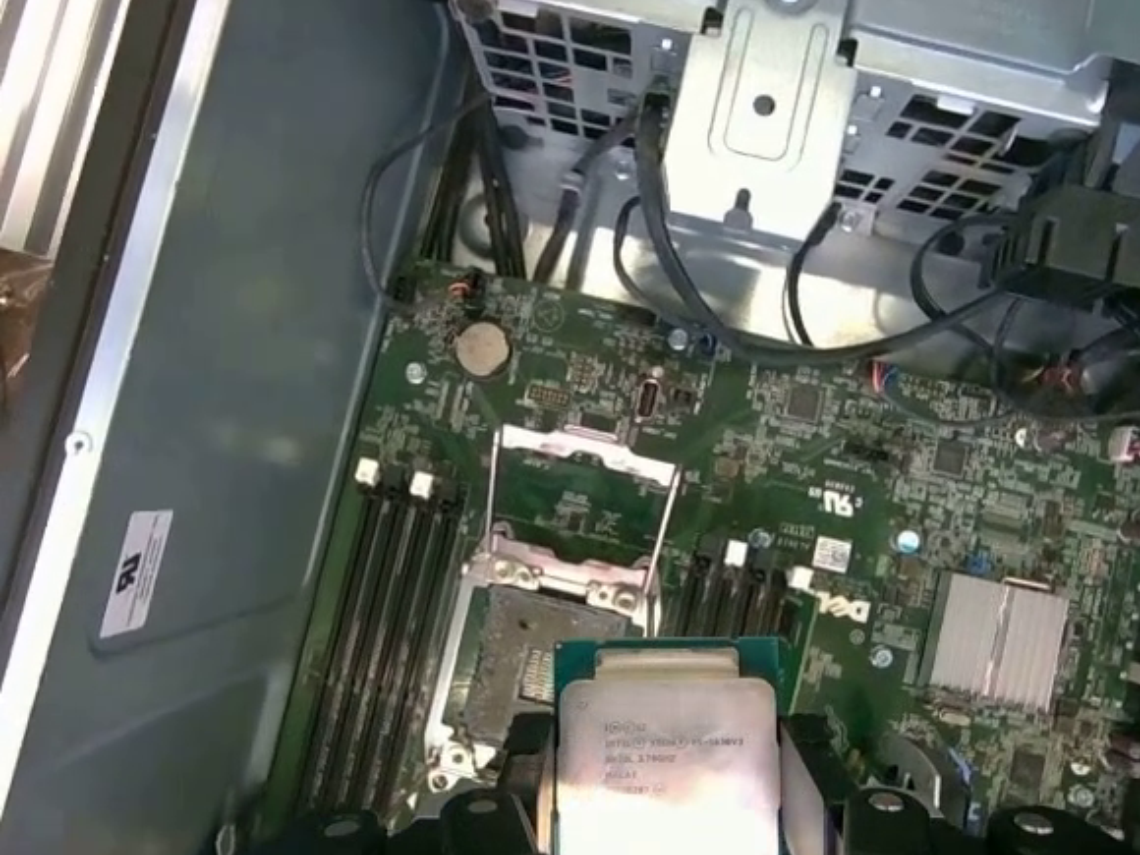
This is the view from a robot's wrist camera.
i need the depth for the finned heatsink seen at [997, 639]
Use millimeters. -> The finned heatsink seen at [997, 639] sits about 279 mm away.
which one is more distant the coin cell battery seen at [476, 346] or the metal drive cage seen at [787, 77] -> I think the coin cell battery.
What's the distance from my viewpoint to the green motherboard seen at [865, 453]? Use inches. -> 11.4 in, roughly.
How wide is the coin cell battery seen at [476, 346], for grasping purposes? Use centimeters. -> 2.0 cm or so.
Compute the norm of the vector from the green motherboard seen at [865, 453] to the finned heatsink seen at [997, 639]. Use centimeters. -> The distance is about 8.1 cm.
